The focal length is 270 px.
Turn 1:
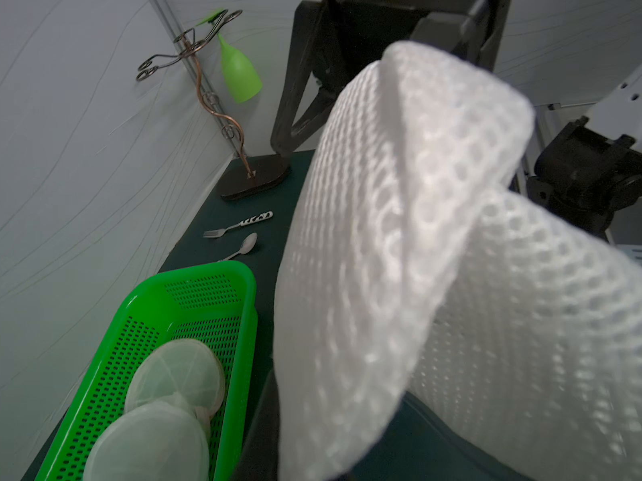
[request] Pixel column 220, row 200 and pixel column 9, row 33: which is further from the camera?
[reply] Pixel column 220, row 200.
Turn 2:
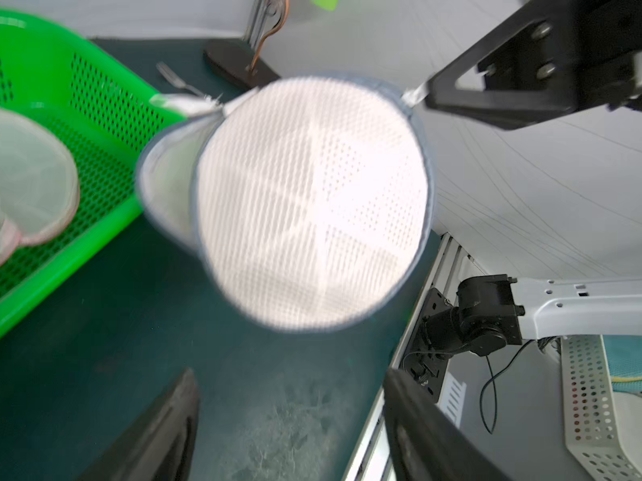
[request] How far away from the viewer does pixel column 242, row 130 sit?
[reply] 0.144 m.
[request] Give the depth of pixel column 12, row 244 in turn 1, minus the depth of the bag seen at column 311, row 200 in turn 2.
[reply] 0.240 m.
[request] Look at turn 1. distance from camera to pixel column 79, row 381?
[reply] 0.481 m.
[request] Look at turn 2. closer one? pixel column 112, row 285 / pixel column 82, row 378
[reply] Pixel column 82, row 378.
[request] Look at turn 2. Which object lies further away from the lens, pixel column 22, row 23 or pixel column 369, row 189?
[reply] Pixel column 22, row 23.
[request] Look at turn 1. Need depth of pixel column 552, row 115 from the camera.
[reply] 0.583 m.
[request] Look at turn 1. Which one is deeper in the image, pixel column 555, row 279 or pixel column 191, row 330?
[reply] Pixel column 191, row 330.
